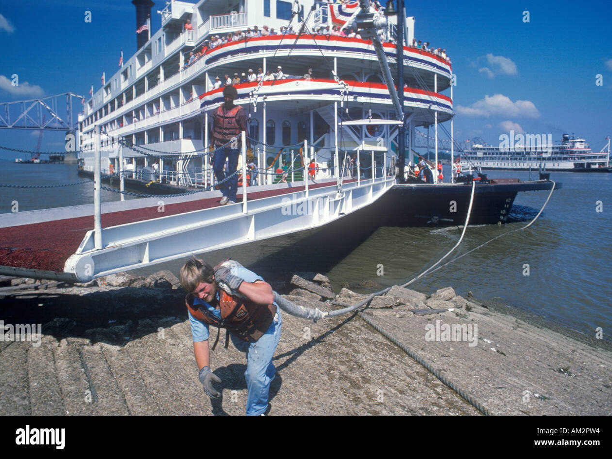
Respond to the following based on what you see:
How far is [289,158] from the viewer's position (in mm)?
20988

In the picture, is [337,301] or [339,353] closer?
[339,353]

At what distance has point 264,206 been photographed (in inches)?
284

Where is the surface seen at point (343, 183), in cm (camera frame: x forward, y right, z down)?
(1330, 118, -144)

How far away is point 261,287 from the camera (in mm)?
2950

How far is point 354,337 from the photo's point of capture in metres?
5.61

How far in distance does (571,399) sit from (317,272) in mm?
6793

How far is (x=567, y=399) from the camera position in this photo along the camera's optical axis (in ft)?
14.9

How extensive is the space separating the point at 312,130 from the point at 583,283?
12.5 metres

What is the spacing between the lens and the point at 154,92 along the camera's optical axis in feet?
105

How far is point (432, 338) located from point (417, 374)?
53.3 inches

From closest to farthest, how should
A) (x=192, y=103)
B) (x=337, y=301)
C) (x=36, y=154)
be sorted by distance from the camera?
(x=36, y=154) < (x=337, y=301) < (x=192, y=103)

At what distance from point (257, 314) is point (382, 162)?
1924 centimetres

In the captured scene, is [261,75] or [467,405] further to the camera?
[261,75]

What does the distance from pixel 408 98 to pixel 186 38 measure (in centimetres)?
1505

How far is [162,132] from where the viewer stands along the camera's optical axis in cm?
2843

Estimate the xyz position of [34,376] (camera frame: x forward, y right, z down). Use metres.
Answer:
(4.11, -2.63, 1.42)

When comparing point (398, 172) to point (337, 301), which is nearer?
point (337, 301)

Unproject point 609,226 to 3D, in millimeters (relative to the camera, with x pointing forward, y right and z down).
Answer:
(19864, 14275, -159)

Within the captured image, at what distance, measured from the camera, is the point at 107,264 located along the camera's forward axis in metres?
4.36

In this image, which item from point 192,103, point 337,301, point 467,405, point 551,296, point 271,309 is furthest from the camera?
point 192,103

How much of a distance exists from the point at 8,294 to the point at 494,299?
9225 mm

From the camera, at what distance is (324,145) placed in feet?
69.6
